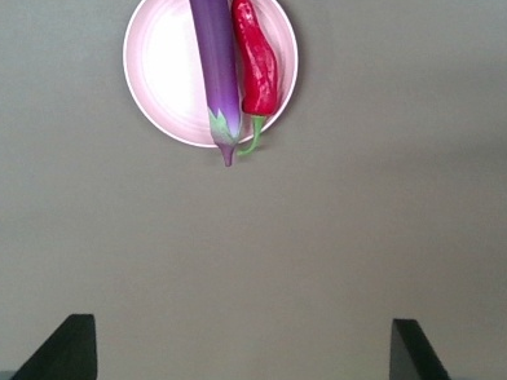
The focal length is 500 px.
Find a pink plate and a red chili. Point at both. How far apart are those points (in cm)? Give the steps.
Pink plate: pixel (161, 57), depth ≈ 58.4 cm
Red chili: pixel (255, 49), depth ≈ 53.9 cm
Offset in the image plane ≈ 11.2 cm
Depth offset = 58.4 - 53.9 = 4.5 cm
Distance = √(offset in the image plane² + depth offset²) = √(11.2² + 4.5²) = 12.1 cm
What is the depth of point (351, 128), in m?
0.599
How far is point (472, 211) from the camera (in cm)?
61.4
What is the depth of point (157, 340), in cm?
68.4
